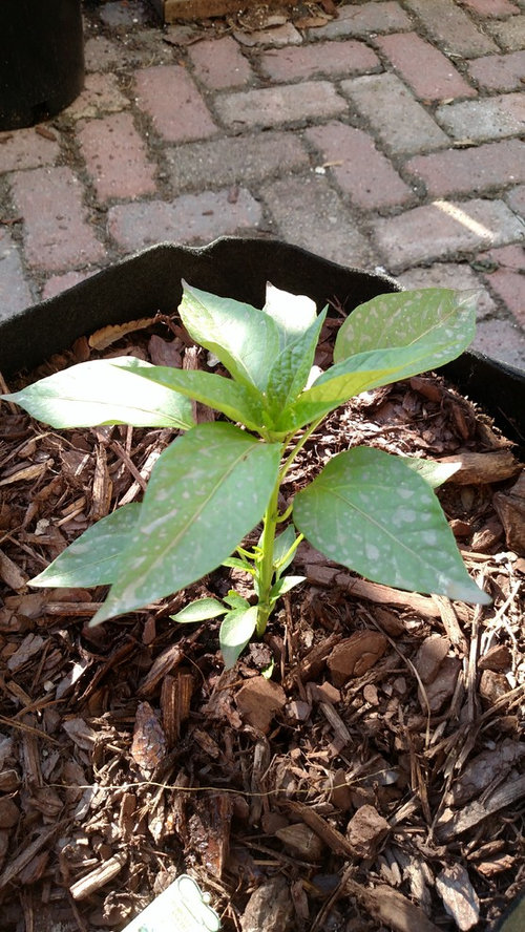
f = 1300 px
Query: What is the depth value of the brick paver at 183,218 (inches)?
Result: 65.4 inches
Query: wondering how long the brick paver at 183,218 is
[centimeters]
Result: 19.5 centimeters
